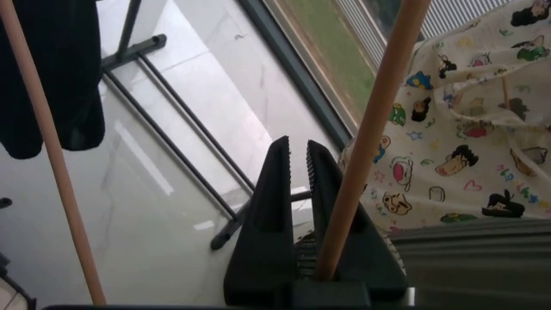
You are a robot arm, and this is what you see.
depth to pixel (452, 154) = 47 centimetres
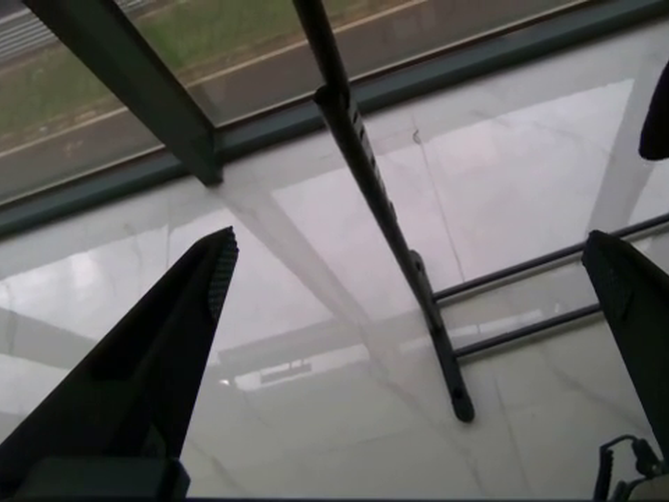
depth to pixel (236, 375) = 105 centimetres
